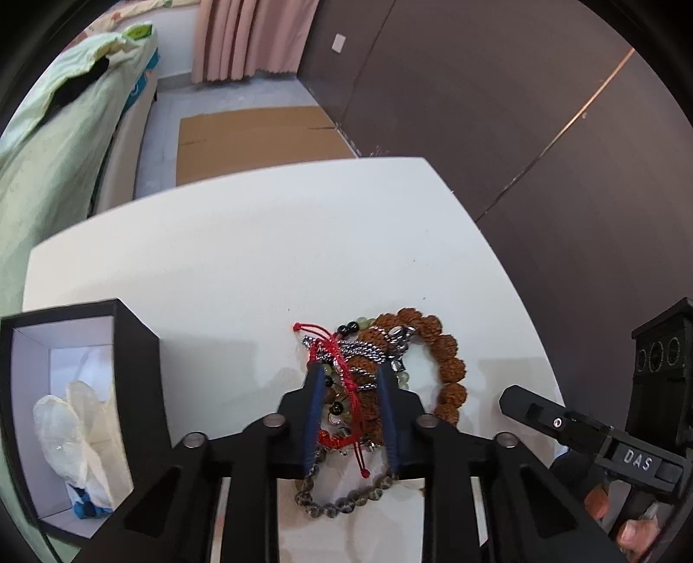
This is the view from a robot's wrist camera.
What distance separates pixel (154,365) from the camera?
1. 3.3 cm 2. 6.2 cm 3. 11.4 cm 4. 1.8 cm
3.
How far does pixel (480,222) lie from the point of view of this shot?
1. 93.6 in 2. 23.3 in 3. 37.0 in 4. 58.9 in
2.
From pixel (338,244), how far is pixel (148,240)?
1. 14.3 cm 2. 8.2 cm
1.
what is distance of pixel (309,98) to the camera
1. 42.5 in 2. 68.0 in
1.
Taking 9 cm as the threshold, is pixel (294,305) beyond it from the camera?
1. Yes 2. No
1.
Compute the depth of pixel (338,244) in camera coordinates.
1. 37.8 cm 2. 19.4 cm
2.
